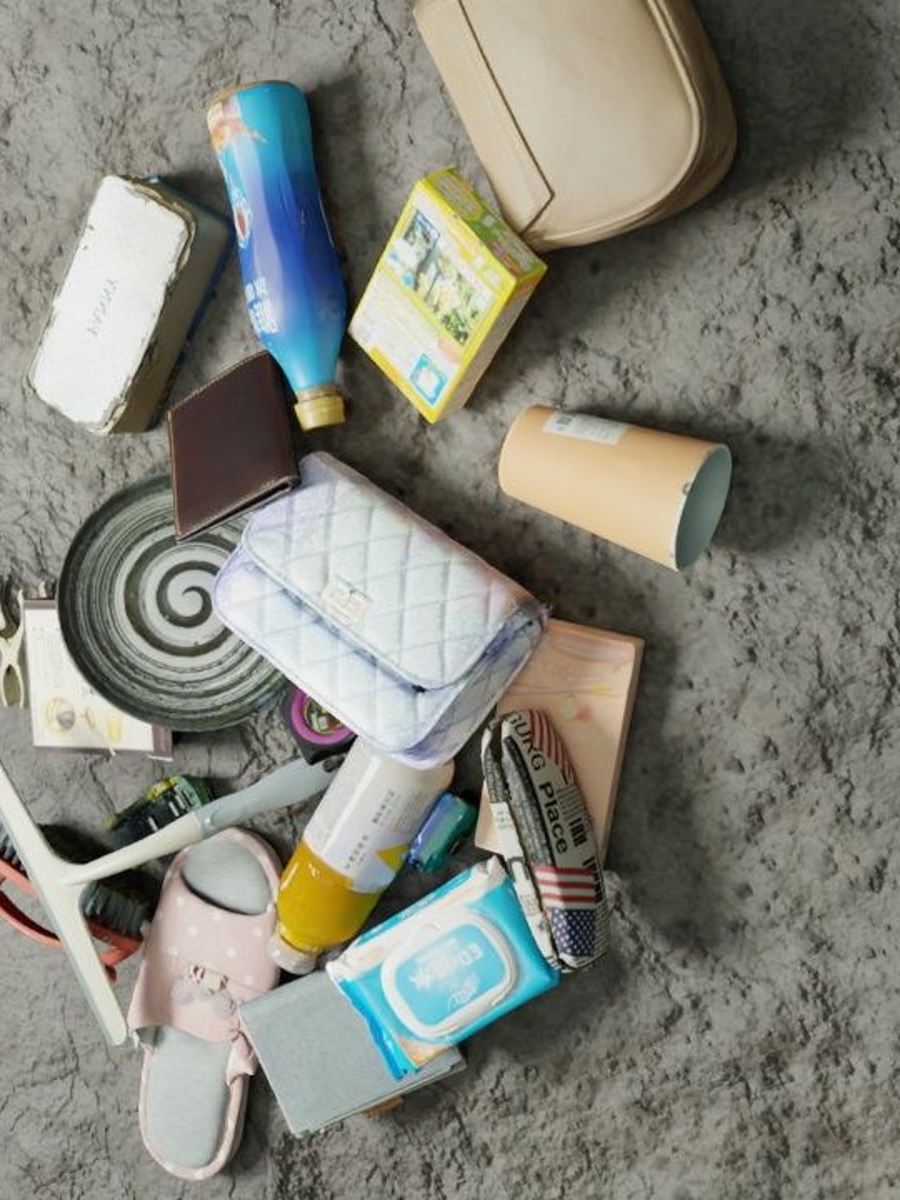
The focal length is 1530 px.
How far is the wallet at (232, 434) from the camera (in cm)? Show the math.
Edge pixels: (267, 352), (177, 539)
Real size ≈ 13.7 cm
Size in pixels = √((267 − 177)² + (539 − 352)²) = 208 px
Distance = focal length × real size / size in pixels = 1530 × 13.7 / 208 = 100.8 cm
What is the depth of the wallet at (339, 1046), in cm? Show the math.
Edge pixels: (286, 1125), (458, 1048)
Real size ≈ 13.0 cm
Size in pixels = √((458 − 286)² + (1125 − 1048)²) = 188 px
Distance = focal length × real size / size in pixels = 1530 × 13.0 / 188 = 105.8 cm
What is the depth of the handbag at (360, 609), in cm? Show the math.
Edge pixels: (246, 516), (498, 698)
Real size ≈ 19.6 cm
Size in pixels = √((498 − 246)² + (698 − 516)²) = 311 px
Distance = focal length × real size / size in pixels = 1530 × 19.6 / 311 = 96.4 cm
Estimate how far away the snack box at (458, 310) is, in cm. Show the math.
Edge pixels: (492, 210), (388, 379)
Real size ≈ 12.1 cm
Size in pixels = √((492 − 388)² + (379 − 210)²) = 198 px
Distance = focal length × real size / size in pixels = 1530 × 12.1 / 198 = 93.5 cm
